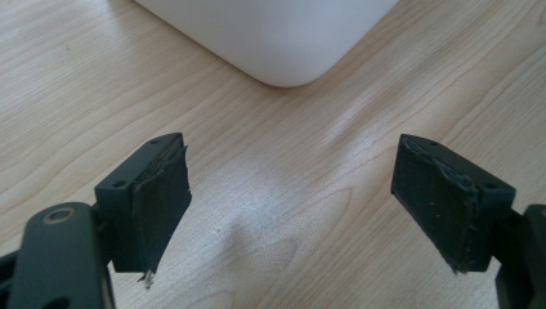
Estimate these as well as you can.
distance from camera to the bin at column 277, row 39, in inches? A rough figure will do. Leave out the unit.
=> 5
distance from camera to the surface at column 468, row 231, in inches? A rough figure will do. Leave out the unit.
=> 3
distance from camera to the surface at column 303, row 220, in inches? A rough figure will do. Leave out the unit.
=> 5
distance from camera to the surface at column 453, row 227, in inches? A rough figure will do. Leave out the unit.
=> 3
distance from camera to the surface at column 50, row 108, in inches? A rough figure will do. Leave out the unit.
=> 7
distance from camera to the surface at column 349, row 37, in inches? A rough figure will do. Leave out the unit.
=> 6
